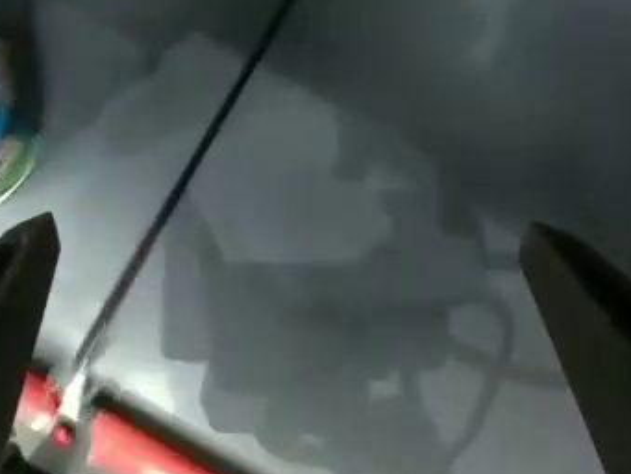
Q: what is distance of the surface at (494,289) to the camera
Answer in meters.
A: 0.221 meters
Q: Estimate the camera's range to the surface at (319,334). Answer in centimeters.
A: 20.9 centimeters
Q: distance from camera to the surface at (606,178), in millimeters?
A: 234 millimeters
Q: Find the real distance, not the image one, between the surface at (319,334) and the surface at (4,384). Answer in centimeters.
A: 12.8 centimeters
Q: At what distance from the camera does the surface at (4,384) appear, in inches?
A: 3.6 inches
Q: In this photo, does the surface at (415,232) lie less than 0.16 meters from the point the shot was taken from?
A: No
